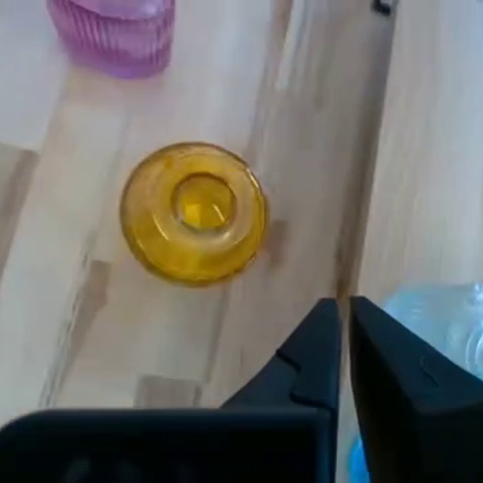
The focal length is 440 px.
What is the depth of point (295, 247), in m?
0.311
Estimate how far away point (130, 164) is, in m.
0.281
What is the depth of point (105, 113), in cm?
27.9
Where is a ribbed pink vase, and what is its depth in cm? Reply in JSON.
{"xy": [116, 32], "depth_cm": 24.3}
